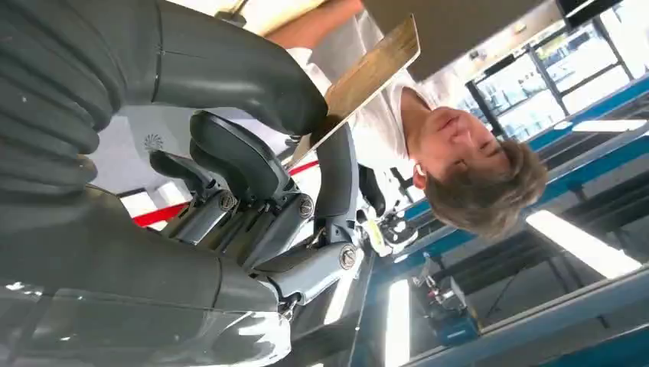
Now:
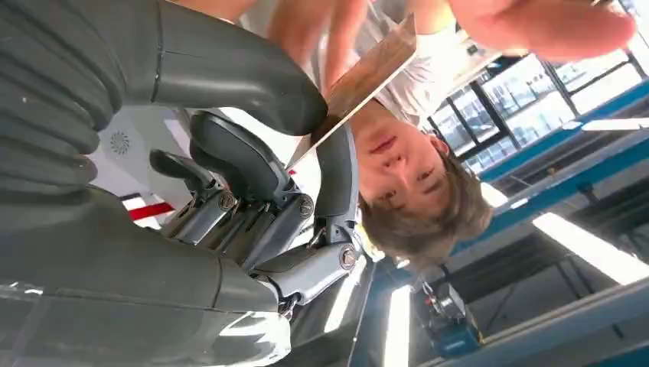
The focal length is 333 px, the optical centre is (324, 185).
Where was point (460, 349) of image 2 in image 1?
[461, 338]
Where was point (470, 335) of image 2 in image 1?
[470, 324]
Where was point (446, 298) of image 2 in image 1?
[448, 290]
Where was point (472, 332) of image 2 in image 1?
[472, 322]
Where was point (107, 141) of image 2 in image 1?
[140, 143]
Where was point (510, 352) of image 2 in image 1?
[506, 340]
